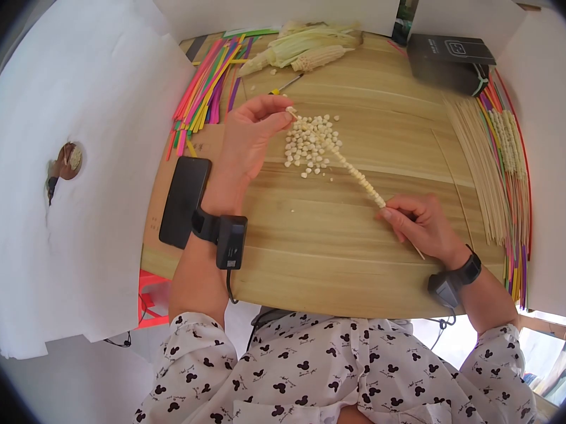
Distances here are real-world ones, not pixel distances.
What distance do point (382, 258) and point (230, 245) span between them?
216 millimetres

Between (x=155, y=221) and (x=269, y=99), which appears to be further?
(x=155, y=221)

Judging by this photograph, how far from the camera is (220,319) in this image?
0.298m

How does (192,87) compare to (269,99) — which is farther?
(192,87)

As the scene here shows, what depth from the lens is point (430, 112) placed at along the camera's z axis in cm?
31.3

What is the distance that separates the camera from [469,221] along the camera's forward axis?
0.274 metres

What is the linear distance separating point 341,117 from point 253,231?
0.245 metres

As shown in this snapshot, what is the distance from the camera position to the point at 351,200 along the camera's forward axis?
322 mm

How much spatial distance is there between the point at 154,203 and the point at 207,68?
31.6cm

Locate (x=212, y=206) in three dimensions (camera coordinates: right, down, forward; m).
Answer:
(-0.089, -0.007, 0.263)

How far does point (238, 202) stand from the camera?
284mm

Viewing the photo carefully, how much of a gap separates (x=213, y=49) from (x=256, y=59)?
0.488 ft

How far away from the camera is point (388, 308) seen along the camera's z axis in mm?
284

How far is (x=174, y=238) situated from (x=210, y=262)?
133 millimetres

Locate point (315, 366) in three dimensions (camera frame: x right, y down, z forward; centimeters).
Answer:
(3.6, 18.2, 20.5)

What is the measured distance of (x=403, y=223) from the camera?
251mm

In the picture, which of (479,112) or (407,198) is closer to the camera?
(407,198)

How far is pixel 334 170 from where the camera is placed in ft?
1.080

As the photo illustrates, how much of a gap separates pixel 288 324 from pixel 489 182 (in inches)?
19.22

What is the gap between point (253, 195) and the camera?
0.351 meters

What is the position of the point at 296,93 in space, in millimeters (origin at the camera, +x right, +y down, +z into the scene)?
(24, -220, 359)
